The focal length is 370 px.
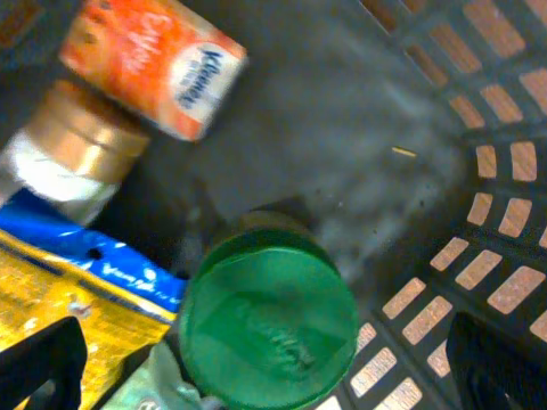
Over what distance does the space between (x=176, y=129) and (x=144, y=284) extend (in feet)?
0.259

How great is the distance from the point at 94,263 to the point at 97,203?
0.028 metres

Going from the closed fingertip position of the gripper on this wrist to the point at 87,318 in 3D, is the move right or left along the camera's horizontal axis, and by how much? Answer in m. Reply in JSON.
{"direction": "left", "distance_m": 0.088}

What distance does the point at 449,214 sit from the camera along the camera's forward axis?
0.704 ft

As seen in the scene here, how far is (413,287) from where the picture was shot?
201mm

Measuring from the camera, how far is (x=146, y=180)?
205 millimetres

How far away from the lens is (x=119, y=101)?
0.183 metres

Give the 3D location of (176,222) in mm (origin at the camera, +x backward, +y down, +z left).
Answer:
(-211, 10, 56)

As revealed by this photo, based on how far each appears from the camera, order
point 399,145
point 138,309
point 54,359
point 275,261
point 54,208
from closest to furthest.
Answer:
point 54,359 → point 275,261 → point 54,208 → point 138,309 → point 399,145

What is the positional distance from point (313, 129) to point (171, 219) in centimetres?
9.5

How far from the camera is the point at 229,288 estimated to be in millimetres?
133

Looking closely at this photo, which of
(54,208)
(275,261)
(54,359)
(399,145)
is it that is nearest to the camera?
(54,359)

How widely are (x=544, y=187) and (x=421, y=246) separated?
0.239 ft

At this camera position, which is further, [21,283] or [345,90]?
[345,90]

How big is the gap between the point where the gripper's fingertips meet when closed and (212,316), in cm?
4.4

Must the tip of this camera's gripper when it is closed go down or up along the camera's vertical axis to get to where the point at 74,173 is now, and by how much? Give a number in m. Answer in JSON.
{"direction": "up", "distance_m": 0.048}

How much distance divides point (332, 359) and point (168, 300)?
0.093 meters

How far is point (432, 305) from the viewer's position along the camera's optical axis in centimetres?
18.2

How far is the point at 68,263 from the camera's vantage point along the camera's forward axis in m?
0.167

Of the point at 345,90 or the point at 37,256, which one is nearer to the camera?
the point at 37,256

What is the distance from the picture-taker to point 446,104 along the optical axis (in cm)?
19.8

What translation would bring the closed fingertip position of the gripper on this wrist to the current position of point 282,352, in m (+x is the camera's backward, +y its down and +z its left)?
(-0.039, 0.020, -0.005)

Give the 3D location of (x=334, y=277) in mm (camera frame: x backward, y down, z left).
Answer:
(-136, 26, -22)

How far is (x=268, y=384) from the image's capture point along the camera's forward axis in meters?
0.135

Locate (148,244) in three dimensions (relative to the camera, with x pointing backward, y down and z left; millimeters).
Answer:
(-212, 23, 72)

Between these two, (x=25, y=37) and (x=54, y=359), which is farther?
(x=25, y=37)

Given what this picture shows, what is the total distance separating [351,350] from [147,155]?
0.471 feet
